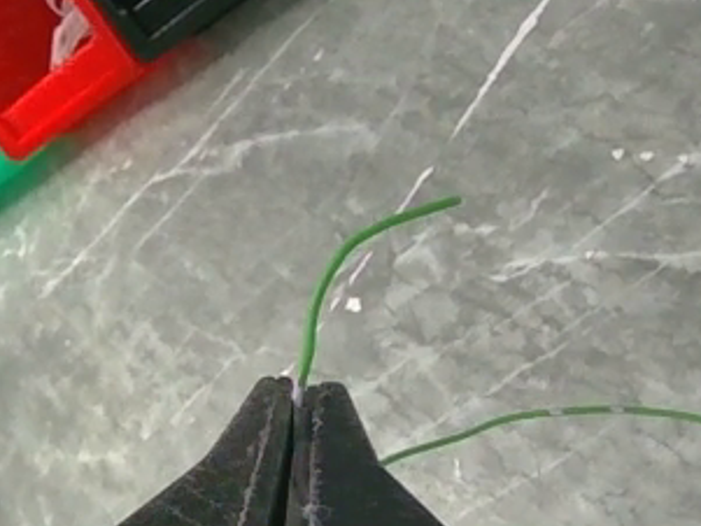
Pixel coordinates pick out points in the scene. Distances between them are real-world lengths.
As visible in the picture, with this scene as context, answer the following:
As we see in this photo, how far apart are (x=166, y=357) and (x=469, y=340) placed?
0.580 ft

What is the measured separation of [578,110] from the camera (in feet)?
1.179

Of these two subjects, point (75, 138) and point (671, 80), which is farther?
point (75, 138)

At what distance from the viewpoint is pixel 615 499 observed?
1.008 ft

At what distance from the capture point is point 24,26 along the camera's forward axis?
618mm

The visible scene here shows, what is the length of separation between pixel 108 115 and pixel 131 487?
226mm

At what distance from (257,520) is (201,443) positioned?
1.197 feet

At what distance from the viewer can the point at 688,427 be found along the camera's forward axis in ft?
0.982

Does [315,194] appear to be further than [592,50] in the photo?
Yes

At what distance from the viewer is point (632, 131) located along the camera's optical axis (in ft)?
1.121

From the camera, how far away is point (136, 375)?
1.623 ft

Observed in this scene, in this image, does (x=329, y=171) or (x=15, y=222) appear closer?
(x=329, y=171)

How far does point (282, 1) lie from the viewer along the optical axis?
499 mm

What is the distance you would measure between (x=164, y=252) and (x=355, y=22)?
149 millimetres

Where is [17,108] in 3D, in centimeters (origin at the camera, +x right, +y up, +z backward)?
(-18.6, 8.6, -56.4)

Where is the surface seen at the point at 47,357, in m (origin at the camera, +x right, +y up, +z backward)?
(-0.167, -0.052, -0.555)

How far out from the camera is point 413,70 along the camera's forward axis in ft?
1.384

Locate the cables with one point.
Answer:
(364, 236)
